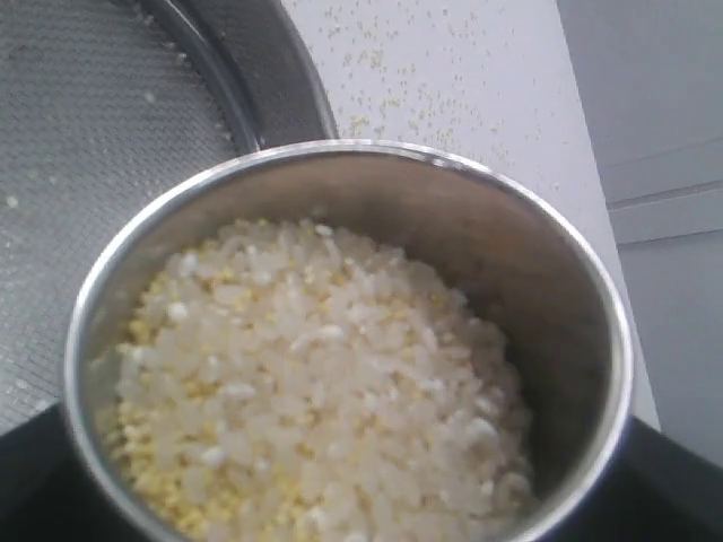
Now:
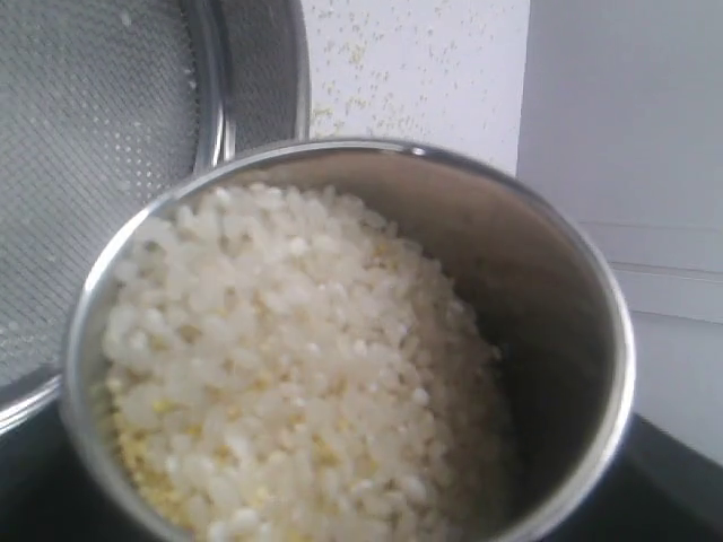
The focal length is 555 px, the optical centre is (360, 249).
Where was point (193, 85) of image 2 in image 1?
[228, 136]
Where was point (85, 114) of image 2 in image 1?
[139, 192]
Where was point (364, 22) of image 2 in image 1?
[374, 25]
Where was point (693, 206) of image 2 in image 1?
out of view
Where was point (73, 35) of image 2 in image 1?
[110, 126]
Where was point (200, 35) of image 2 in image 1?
[220, 89]
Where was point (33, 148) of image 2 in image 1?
[102, 235]
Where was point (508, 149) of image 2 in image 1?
[568, 98]
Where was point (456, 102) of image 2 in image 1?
[495, 69]
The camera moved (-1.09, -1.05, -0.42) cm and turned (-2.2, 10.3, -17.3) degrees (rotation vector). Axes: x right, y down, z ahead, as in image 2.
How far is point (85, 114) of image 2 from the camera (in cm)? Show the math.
Same point in image 1: (139, 192)
Lens distortion: small
With the camera's turn undone = (139, 192) rotated by (2.2, -10.3, 17.3) degrees = (47, 79)
Parallax in x = 47 - 85 = -38 px
Pixels from centre = 47 - 360 = -313 px
Depth = (focal length * move right - pixels from centre * move ahead) / parallax = (555 * (-1.09) - (-313) * (-0.42)) / (-38) = (-604.95 - 131.46) / (-38) = -736.41 / (-38) = 19.4 cm
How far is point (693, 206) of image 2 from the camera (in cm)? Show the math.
Same point in image 1: out of view, so can't triangulate
Depth: about 55.5 cm
